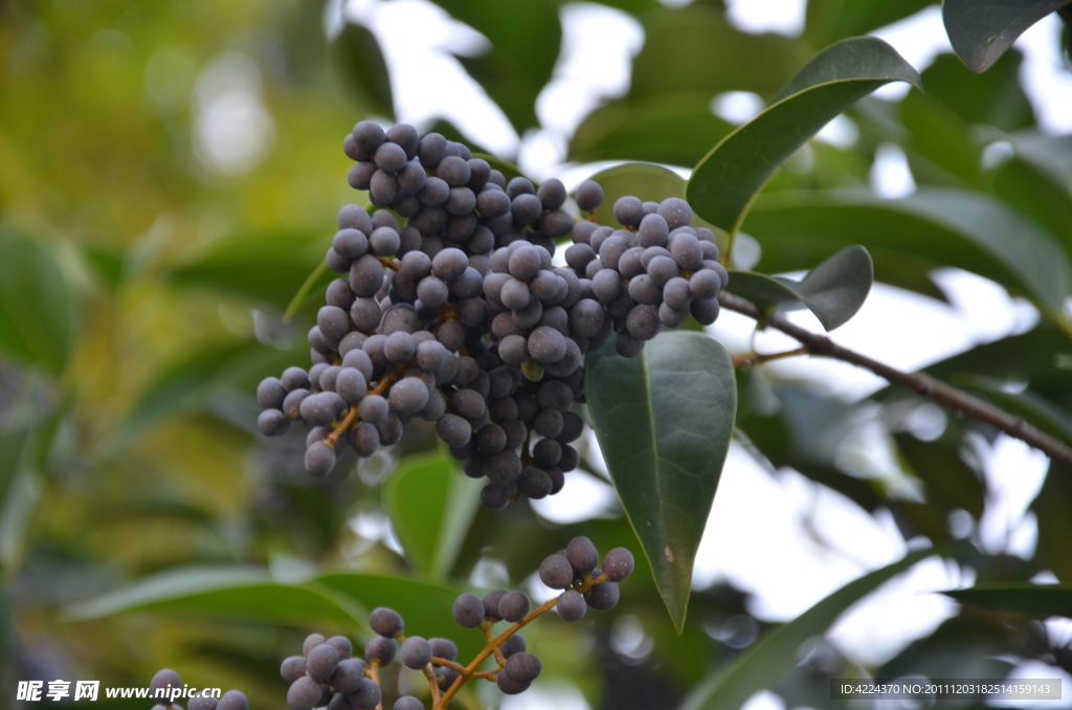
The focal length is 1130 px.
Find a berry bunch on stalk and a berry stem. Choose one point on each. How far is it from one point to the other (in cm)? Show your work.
Berry bunch on stalk: at (479, 311), depth ≈ 27.4 cm
Berry stem: at (354, 409), depth ≈ 25.6 cm
Gap across the image ≈ 3.6 cm
Depth gap = 27.4 − 25.6 = 1.8 cm
Distance = √(gap across the image² + depth gap²) = √(3.6² + 1.8²) = 4.0 cm
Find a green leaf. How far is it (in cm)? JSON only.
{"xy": [666, 444], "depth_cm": 28.9}
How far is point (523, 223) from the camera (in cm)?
29.3
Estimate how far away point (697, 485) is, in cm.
28.0
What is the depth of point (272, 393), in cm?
27.6
